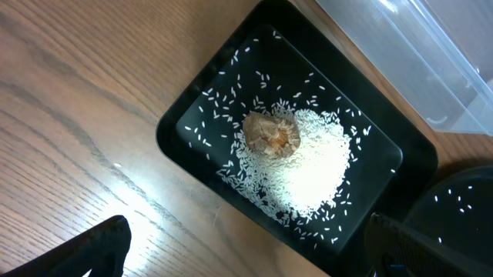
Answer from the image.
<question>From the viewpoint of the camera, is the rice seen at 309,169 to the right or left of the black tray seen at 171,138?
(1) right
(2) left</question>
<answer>1</answer>
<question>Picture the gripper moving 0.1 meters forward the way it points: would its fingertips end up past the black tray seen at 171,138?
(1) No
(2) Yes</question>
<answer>1</answer>
